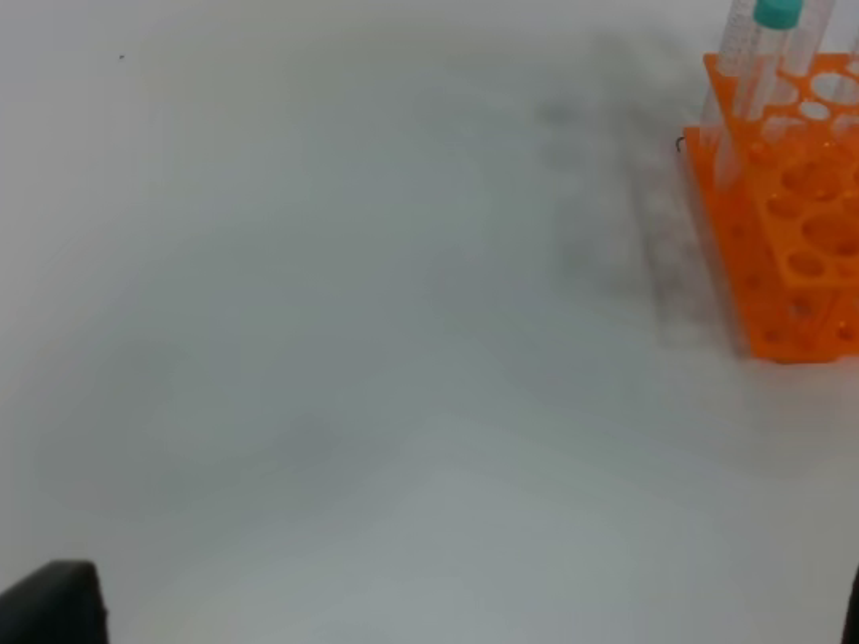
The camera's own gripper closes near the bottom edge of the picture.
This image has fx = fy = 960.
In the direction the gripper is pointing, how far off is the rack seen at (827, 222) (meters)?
Roughly 0.312 m ahead of the tips.
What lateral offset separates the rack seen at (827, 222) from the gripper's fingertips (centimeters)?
Should be 16.0 cm right.
